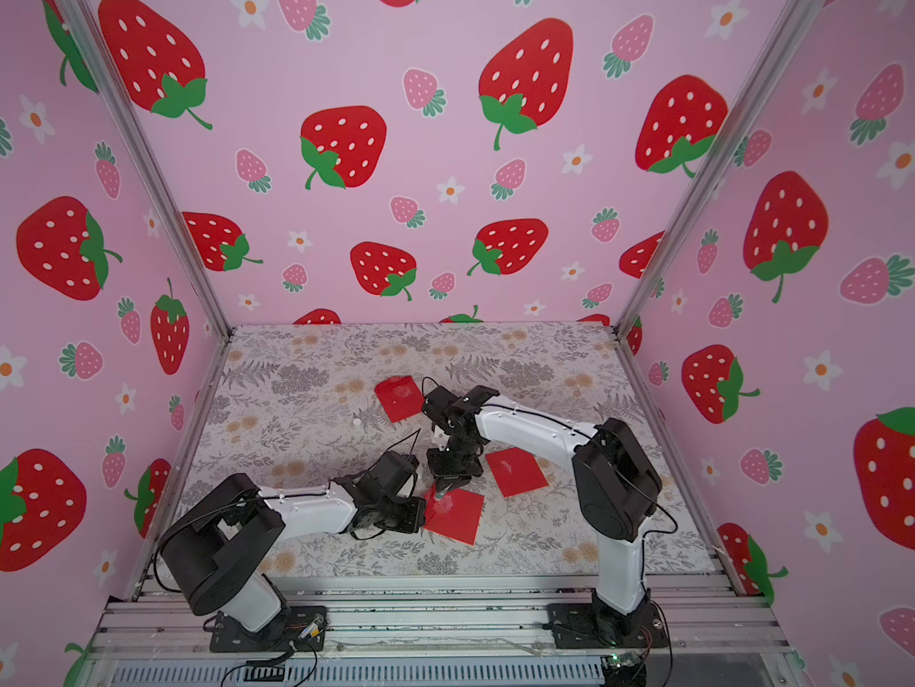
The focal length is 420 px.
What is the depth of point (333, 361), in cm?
116.7
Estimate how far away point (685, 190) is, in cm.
95.0
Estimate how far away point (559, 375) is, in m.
1.13
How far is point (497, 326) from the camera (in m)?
1.25
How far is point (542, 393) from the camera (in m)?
1.10
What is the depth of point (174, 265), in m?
1.04
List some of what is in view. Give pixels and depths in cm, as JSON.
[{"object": "aluminium base rails", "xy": [485, 627], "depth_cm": 77.0}]
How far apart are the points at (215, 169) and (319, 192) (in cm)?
22.3
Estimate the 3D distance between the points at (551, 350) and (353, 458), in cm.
64.2
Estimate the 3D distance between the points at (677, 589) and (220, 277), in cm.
128.1
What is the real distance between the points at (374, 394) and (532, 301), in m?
0.54
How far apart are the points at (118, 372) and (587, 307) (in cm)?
117.2
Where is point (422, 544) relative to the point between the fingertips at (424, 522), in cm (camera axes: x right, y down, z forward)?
-0.5, 3.6, -2.2
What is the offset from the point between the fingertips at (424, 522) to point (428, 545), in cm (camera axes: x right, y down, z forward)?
0.8, 4.0, -2.2
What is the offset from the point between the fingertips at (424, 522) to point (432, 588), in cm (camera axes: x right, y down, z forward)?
1.4, 11.2, -5.0
